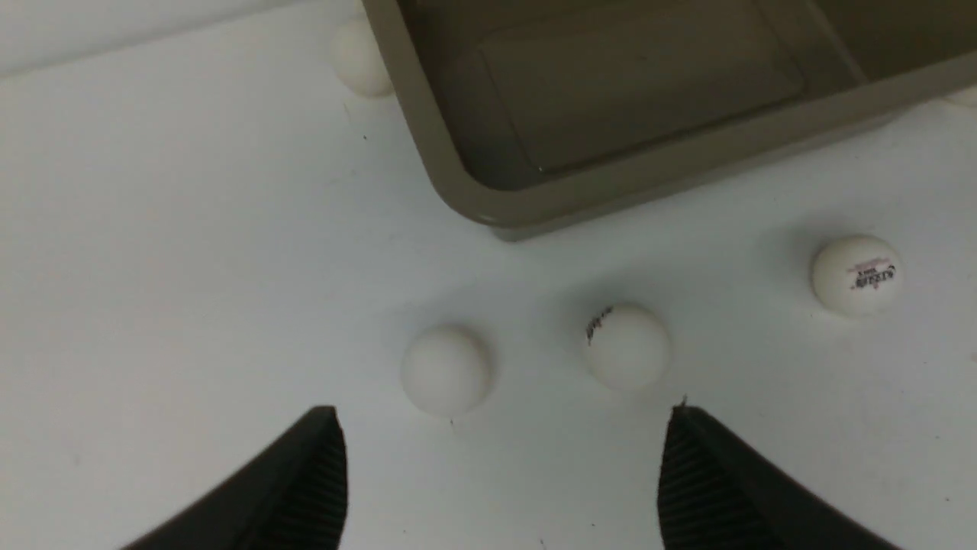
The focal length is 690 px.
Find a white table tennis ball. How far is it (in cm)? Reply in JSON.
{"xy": [856, 273], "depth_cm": 32.0}
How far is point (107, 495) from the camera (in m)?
0.304
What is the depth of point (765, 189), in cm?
37.9
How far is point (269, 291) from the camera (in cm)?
34.5
